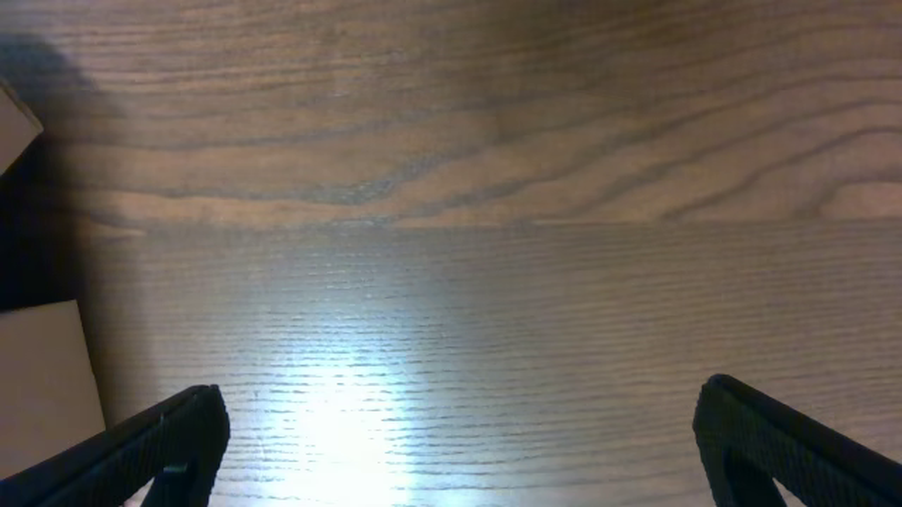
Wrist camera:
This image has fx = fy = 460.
What's the left-right separation from the fingertips to the cardboard at (51, 416) (centimeters)?

left by 20.3

From where this photo was taken, how far away is the cardboard at (51, 416) (centimeters)? Leave out the unit.

23.2

